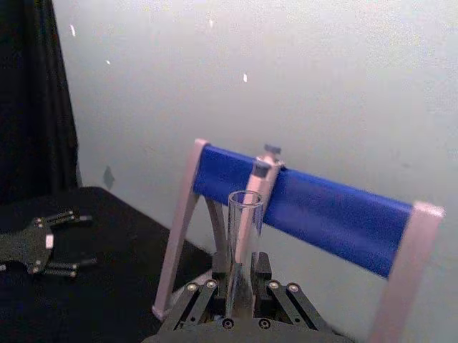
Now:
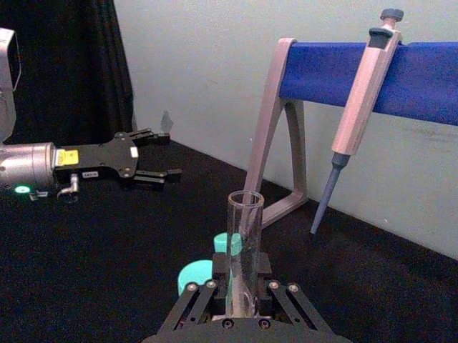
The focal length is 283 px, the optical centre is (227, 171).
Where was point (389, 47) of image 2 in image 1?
[270, 176]
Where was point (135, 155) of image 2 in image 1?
[50, 245]
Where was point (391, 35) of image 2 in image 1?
[269, 168]
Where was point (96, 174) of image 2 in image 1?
[4, 268]
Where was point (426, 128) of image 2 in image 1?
hidden
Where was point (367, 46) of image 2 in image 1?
[252, 173]
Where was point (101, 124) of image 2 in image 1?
[41, 173]
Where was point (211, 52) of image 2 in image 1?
[149, 122]
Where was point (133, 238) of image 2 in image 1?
[45, 323]
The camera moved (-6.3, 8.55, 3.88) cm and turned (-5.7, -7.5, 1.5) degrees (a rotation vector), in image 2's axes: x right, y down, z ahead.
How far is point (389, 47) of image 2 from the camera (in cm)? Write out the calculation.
Same point in image 1: (270, 176)
Lens distortion: small
Without the rotation = (270, 176) rotated by (5.7, 7.5, -1.5) degrees = (309, 146)
Parallax in y = 146 − 47 = 99 px
Pixels from centre = 146 − 171 = -25 px
Depth = (focal length × move down − pixels from centre × move ahead) / parallax = (283 × 8.55 − (-25) × 3.88) / 99 = (2419.65 − (-97)) / 99 = 2516.65 / 99 = 25.4 cm
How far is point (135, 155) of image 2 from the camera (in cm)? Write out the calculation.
Same point in image 1: (50, 245)
Lens distortion: small
Without the rotation = (50, 245) rotated by (5.7, 7.5, -1.5) degrees = (102, 215)
Parallax in y = 215 − 155 = 60 px
Pixels from centre = 215 − 171 = 44 px
Depth = (focal length × move down − pixels from centre × move ahead) / parallax = (283 × 8.55 − 44 × 3.88) / 60 = (2419.65 − 170.72) / 60 = 2248.93 / 60 = 37.5 cm
